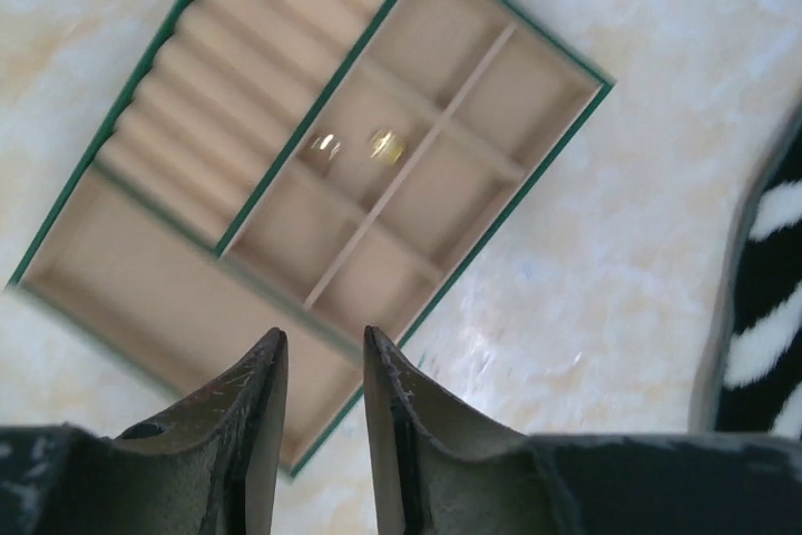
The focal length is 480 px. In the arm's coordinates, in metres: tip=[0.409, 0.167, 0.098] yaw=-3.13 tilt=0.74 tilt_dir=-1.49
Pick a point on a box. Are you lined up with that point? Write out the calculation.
Box: pixel (227, 231)
Where the gripper would land, going straight down: (337, 295)
Gap right in the image ≈ -0.045 m
Gap up in the image ≈ 0.030 m
Image right, in the arm's axes = (cos(yaw), sin(yaw)) = (cos(-3.13), sin(-3.13)) = (-1.000, -0.012)
Image up, in the arm's axes = (-sin(yaw), cos(yaw)) = (0.012, -1.000)
Move = gap right * image right + gap up * image up = -0.045 * (-1.000, -0.012) + 0.030 * (0.012, -1.000) = (0.045, -0.029) m
Target = tip + move = (0.409, 0.167) + (0.045, -0.029) = (0.454, 0.138) m
Length of the move = sqrt(0.045^2 + (-0.029)^2) = 0.054 m
Lined up (within 0.02 m)? 0.054 >= 0.02, so no
